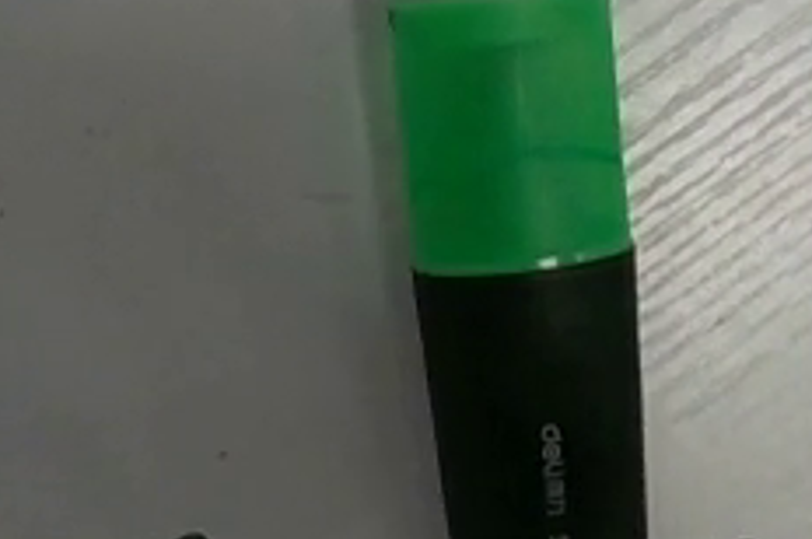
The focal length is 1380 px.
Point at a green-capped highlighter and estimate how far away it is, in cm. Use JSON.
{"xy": [509, 113], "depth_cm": 15.7}
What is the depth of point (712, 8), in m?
0.172
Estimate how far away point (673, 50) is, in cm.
17.3
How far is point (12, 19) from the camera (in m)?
0.160
